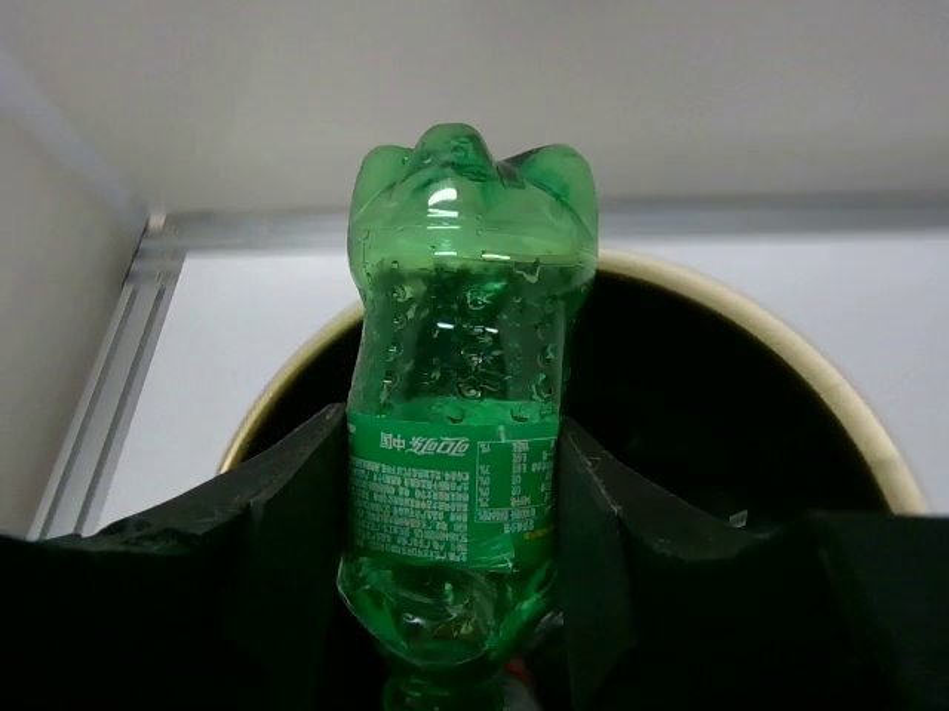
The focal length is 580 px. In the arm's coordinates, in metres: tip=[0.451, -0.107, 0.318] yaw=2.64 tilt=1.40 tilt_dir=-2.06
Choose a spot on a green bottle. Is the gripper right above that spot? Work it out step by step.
Green bottle: at (457, 400)
Spot straight below the gripper: (450, 426)
Error right in the picture ≈ 0.004 m
Error up in the picture ≈ -0.006 m (as if seen from straight overhead; perspective puts the point's pixel above the landing spot)
Picture right, in the arm's axes = (cos(yaw), sin(yaw)) = (cos(2.64), sin(2.64)) = (-0.877, 0.481)
Picture up, in the arm's axes = (-sin(yaw), cos(yaw)) = (-0.481, -0.877)
Move = error right * picture right + error up * picture up = 0.004 * (-0.877, 0.481) + (-0.006) * (-0.481, -0.877) = (-0.001, 0.007) m
New position = tip + move = (0.451, -0.107) + (-0.001, 0.007) = (0.450, -0.100) m
Distance to move = sqrt((-0.001)^2 + 0.007^2) = 0.007 m
Lined up (within 0.02 m)? 0.007 < 0.02, so yes
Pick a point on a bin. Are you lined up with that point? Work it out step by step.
Bin: at (771, 344)
Spot straight below the gripper: (450, 426)
Error right in the picture ≈ 0.106 m
Error up in the picture ≈ 0.048 m
Picture right, in the arm's axes = (cos(yaw), sin(yaw)) = (cos(2.64), sin(2.64)) = (-0.877, 0.481)
Picture up, in the arm's axes = (-sin(yaw), cos(yaw)) = (-0.481, -0.877)
Move = error right * picture right + error up * picture up = 0.106 * (-0.877, 0.481) + 0.048 * (-0.481, -0.877) = (-0.116, 0.009) m
New position = tip + move = (0.451, -0.107) + (-0.116, 0.009) = (0.335, -0.098) m
Distance to move = sqrt((-0.116)^2 + 0.009^2) = 0.116 m
Lined up (within 0.02 m)? 0.116 >= 0.02, so no
